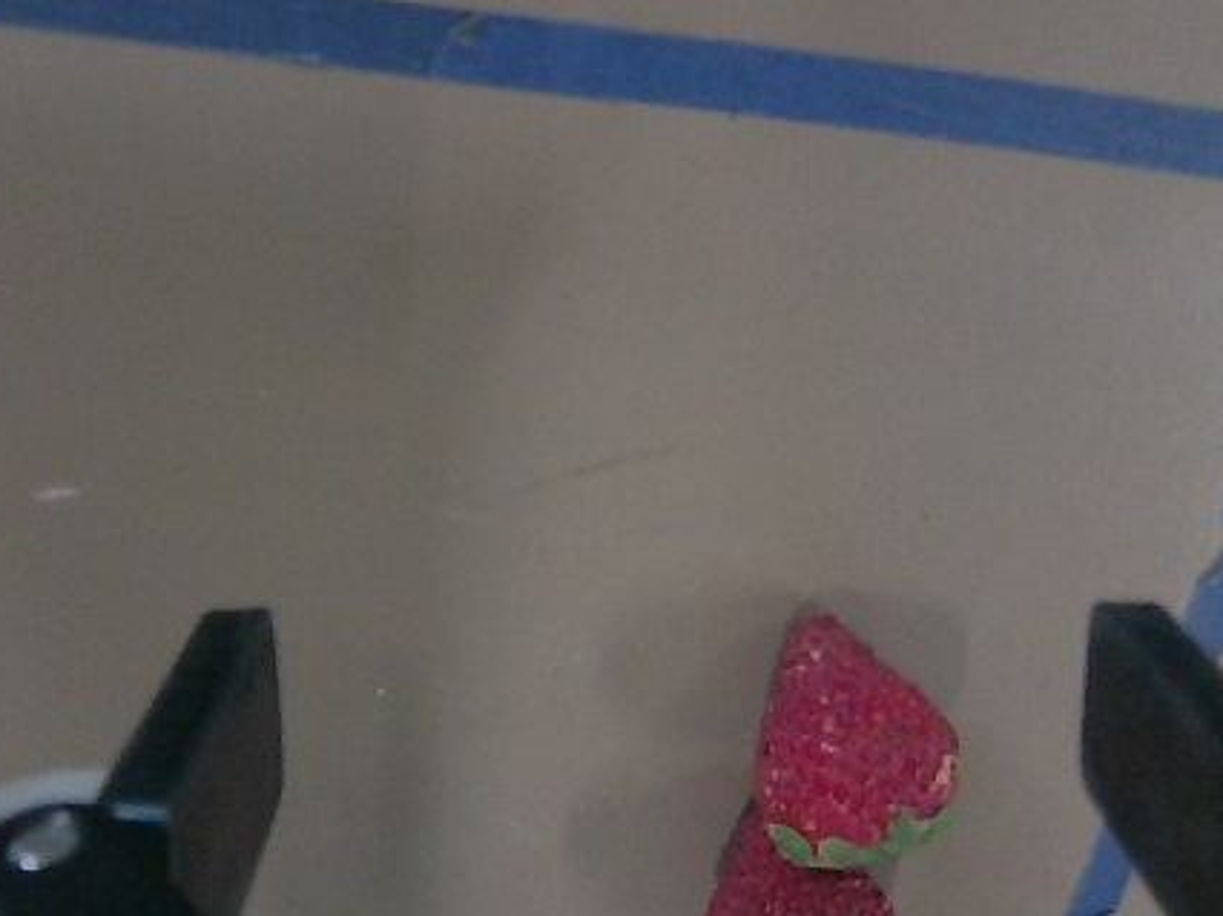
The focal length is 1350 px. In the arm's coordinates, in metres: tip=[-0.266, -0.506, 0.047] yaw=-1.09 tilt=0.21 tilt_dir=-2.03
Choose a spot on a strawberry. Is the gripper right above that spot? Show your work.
Strawberry: pixel (859, 753)
Going straight down, the gripper lands at: (621, 453)
Error right in the picture ≈ 0.034 m
Error up in the picture ≈ -0.041 m
Picture right, in the arm's axes = (cos(yaw), sin(yaw)) = (cos(-1.09), sin(-1.09)) = (0.462, -0.887)
Picture up, in the arm's axes = (-sin(yaw), cos(yaw)) = (0.887, 0.462)
Move = error right × picture right + error up × picture up = 0.034 × (0.462, -0.887) + (-0.041) × (0.887, 0.462) = (-0.021, -0.049) m
New position = tip + move = (-0.266, -0.506) + (-0.021, -0.049) = (-0.287, -0.555) m
Length of the move = √((-0.021)² + (-0.049)²) = 0.053 m
Lined up (within 0.02 m)? 0.053 ≥ 0.02, so no
